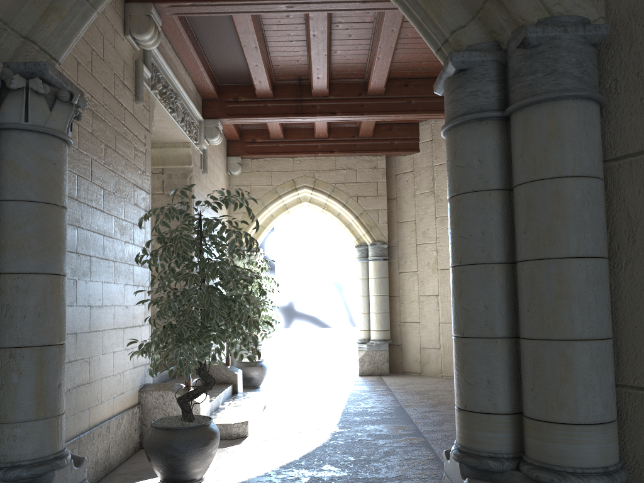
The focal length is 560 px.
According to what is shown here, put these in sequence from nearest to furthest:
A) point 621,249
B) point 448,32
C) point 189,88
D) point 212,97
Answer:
point 621,249
point 448,32
point 189,88
point 212,97

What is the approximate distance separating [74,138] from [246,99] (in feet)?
10.8

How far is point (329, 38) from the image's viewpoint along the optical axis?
467 cm

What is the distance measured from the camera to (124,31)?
362cm

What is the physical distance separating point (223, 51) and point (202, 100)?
34.0 inches

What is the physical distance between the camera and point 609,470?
154cm

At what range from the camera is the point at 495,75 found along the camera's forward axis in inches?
69.8

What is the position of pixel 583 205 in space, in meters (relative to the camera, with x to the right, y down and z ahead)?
(0.74, -0.18, 1.58)

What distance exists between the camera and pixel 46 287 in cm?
181

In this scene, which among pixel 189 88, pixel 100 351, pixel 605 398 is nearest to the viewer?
pixel 605 398

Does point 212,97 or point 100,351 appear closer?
point 100,351

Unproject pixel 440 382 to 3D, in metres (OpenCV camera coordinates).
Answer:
(1.41, 1.36, 6.61)

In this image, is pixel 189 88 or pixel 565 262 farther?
pixel 189 88

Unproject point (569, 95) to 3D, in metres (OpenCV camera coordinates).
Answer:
(0.71, -0.49, 1.59)

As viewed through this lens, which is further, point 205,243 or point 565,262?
point 205,243

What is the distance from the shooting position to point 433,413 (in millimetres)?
4734

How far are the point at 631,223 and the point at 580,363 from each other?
45 centimetres

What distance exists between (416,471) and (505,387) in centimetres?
160

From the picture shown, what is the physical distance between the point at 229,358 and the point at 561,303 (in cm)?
428

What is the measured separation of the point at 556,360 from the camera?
62.0 inches

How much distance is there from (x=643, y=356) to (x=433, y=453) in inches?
82.1

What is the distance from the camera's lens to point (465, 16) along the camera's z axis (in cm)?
182

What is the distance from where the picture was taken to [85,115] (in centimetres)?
300
